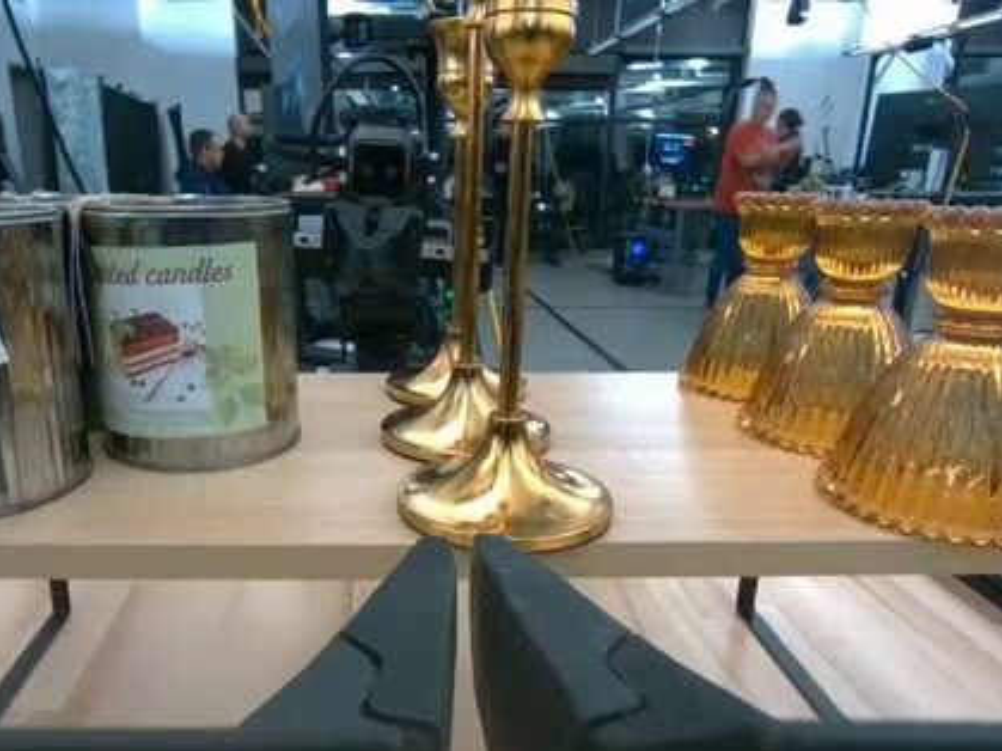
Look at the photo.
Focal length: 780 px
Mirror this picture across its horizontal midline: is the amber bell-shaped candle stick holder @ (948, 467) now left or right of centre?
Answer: right
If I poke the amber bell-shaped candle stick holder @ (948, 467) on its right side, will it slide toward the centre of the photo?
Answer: yes
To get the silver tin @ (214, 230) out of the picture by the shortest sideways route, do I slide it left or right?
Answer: left
